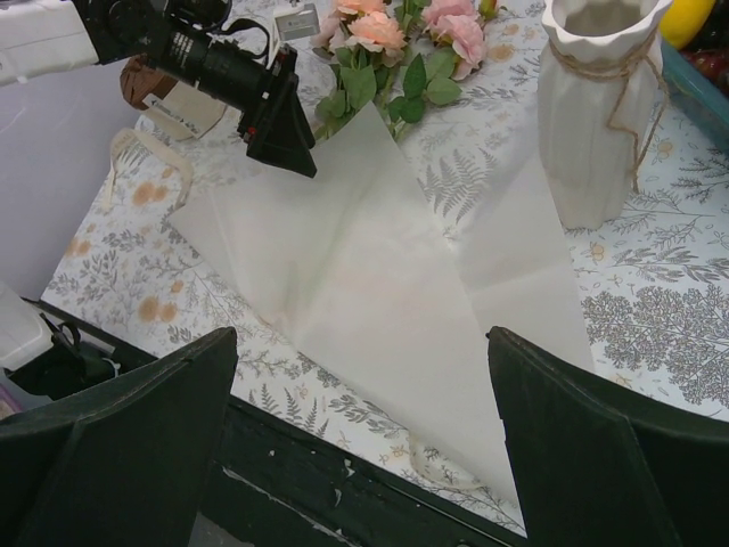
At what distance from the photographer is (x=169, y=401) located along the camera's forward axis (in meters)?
0.10

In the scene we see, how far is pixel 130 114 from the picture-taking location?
0.86m

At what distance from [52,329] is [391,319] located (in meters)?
0.40

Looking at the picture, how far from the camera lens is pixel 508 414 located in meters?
0.13

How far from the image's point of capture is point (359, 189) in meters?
0.58

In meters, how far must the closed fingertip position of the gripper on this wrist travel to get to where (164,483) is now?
0.07

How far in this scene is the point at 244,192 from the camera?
0.66 meters

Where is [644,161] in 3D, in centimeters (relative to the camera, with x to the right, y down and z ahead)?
(28.8, -12.1, 45.6)

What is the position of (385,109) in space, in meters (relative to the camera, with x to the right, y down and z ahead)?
(0.027, -0.223, 0.591)

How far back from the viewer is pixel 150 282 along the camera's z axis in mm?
670

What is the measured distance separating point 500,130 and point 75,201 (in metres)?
0.75

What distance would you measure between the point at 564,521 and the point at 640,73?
11.35 inches

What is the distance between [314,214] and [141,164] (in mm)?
392

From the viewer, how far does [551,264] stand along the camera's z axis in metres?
0.46

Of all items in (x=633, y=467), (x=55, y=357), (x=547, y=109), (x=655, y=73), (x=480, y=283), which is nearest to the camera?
(x=633, y=467)

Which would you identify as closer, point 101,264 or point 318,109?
point 318,109

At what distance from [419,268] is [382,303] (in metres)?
0.06

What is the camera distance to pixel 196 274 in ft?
2.10

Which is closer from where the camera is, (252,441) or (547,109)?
(547,109)

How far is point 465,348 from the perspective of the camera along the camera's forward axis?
461 millimetres

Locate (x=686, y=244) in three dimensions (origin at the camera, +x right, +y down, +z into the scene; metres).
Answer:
(0.303, -0.032, 0.417)

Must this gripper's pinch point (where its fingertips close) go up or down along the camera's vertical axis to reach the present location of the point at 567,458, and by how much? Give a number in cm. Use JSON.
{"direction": "down", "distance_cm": 1.7}

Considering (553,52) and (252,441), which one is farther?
(252,441)

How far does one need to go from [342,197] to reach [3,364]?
42.6 centimetres

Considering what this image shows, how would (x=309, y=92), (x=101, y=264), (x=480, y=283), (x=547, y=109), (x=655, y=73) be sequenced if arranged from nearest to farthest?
(x=655, y=73), (x=547, y=109), (x=480, y=283), (x=309, y=92), (x=101, y=264)

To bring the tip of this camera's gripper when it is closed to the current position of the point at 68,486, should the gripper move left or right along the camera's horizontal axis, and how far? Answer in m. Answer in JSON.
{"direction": "left", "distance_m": 0.042}

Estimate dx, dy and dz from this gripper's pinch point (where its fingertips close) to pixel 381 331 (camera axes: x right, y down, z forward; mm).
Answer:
(19, 40, 353)
